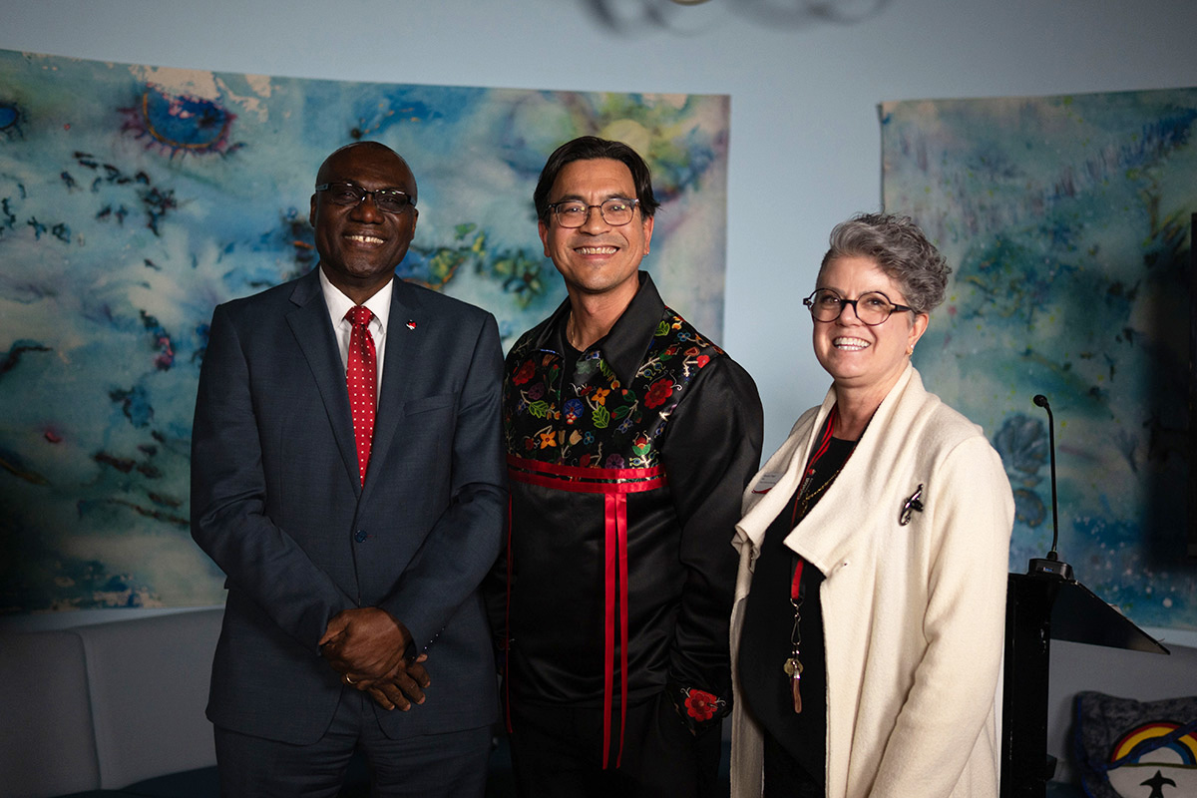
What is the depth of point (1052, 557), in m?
1.986
